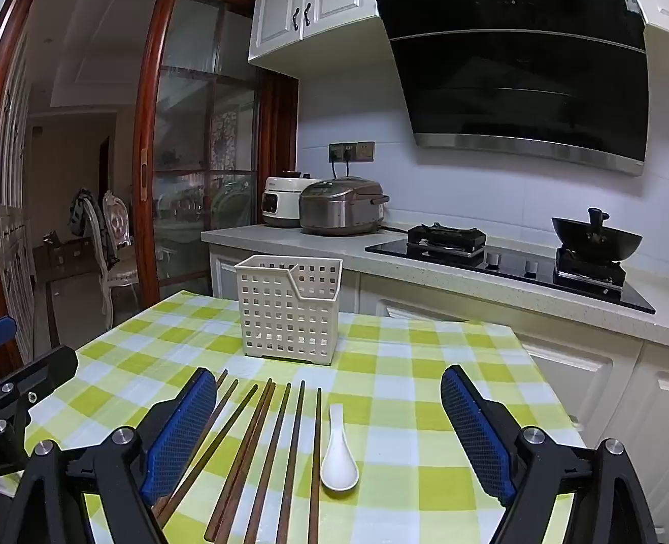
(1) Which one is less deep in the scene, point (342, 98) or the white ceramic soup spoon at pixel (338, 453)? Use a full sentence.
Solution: For point (342, 98) versus the white ceramic soup spoon at pixel (338, 453), closer to the camera is the white ceramic soup spoon at pixel (338, 453).
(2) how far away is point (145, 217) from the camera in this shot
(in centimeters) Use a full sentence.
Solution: In this image, the depth of point (145, 217) is roughly 113.4 centimeters.
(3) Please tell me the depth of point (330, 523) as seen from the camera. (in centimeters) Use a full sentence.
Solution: Looking through the camera, point (330, 523) is about 20.2 centimeters away.
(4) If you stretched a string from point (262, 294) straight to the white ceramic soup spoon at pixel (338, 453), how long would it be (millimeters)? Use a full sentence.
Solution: The real-world distance between point (262, 294) and the white ceramic soup spoon at pixel (338, 453) is approximately 253 millimeters.
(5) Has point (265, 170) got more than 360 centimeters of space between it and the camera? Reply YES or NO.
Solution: NO
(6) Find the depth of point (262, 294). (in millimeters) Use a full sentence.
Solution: The depth of point (262, 294) is 443 millimeters.
